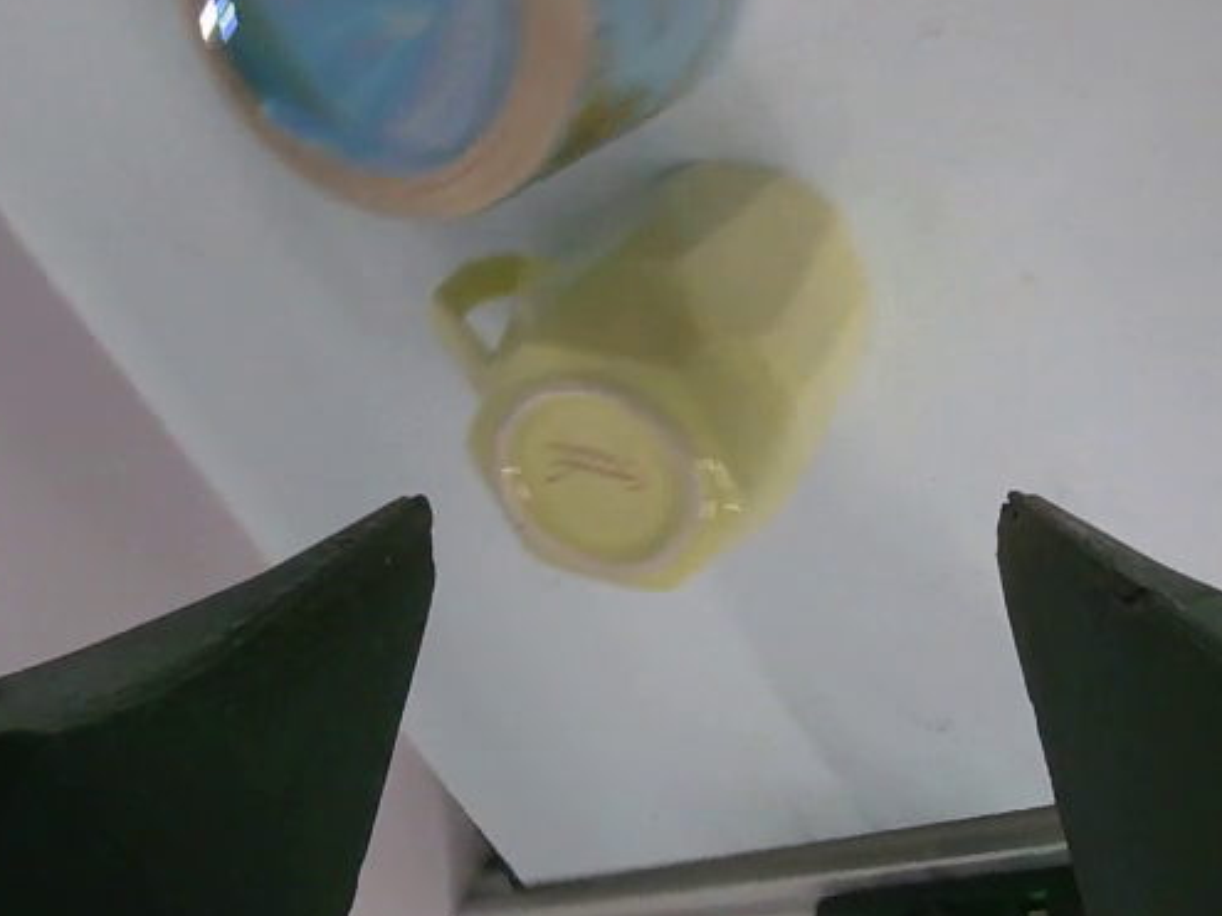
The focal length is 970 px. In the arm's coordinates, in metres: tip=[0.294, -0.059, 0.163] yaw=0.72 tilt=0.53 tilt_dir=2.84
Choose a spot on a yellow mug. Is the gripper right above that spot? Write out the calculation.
Yellow mug: at (660, 383)
Spot straight below the gripper: (872, 249)
Offset right in the image ≈ -0.025 m
Offset up in the image ≈ 0.000 m
Image right, in the arm's axes = (cos(yaw), sin(yaw)) = (cos(0.72), sin(0.72)) = (0.752, 0.659)
Image up, in the arm's axes = (-sin(yaw), cos(yaw)) = (-0.659, 0.752)
Move = offset right × image right + offset up × image up = -0.025 × (0.752, 0.659) + 0.000 × (-0.659, 0.752) = (-0.019, -0.016) m
Target = tip + move = (0.294, -0.059) + (-0.019, -0.016) = (0.275, -0.075) m
Length of the move = √((-0.019)² + (-0.016)²) = 0.025 m
Lined up (within 0.02 m)? 0.025 ≥ 0.02, so no
